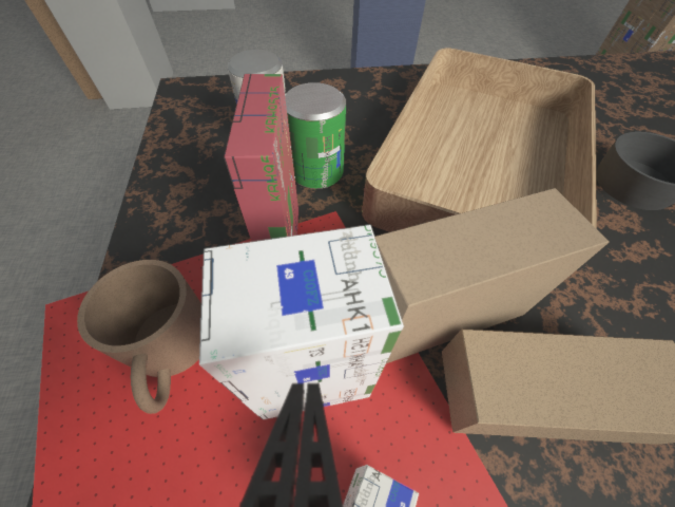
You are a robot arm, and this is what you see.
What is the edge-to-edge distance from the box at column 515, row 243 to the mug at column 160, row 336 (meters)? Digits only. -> 0.15
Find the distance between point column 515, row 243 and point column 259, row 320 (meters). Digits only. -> 0.19
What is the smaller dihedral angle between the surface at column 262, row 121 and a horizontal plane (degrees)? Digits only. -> 0
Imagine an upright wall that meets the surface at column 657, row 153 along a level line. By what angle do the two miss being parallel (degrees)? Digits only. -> 5
